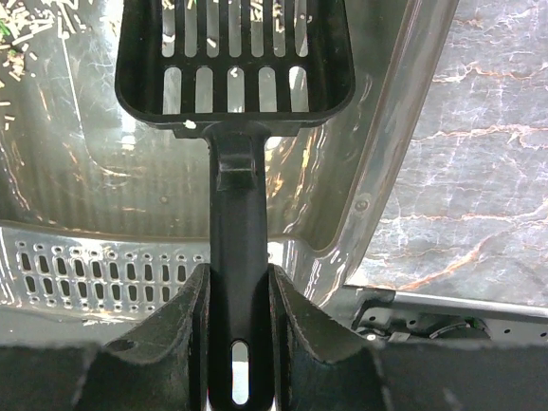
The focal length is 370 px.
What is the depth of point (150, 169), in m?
0.26
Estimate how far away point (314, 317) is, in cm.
9.4
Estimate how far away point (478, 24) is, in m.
0.21
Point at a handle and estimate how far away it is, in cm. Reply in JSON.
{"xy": [240, 308], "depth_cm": 12.6}
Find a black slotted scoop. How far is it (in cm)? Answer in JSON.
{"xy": [206, 32], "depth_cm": 15.8}
